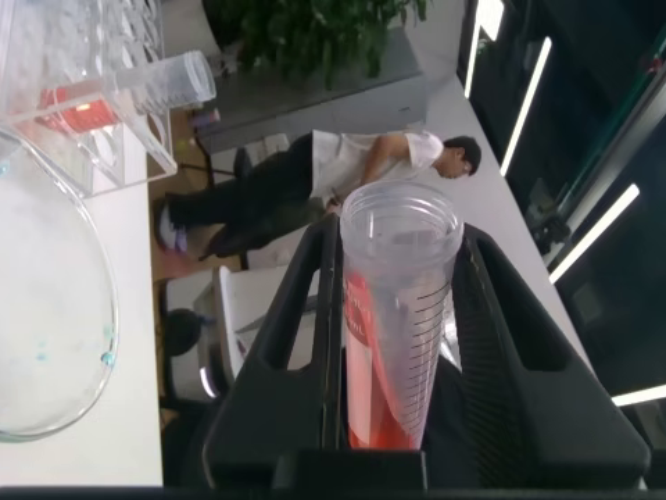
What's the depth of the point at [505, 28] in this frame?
525.3 centimeters

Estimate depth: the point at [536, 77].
486.3 centimeters

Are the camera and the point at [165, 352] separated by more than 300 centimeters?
no

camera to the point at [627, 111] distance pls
358.7 centimeters

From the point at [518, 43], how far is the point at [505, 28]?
27.9 centimeters

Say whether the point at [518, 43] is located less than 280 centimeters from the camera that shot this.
no

